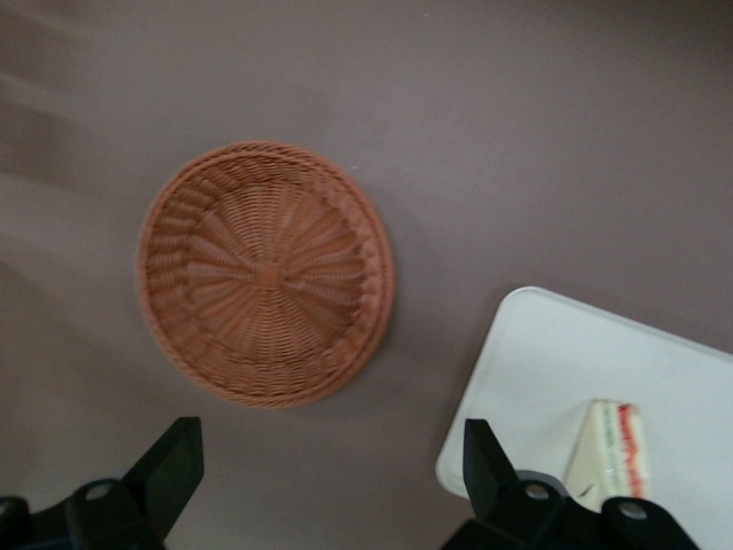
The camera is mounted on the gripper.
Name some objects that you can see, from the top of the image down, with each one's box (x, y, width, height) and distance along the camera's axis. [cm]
- brown wicker basket: [139, 142, 255, 266], 52.9 cm
- white cutting board: [436, 286, 297, 264], 51.2 cm

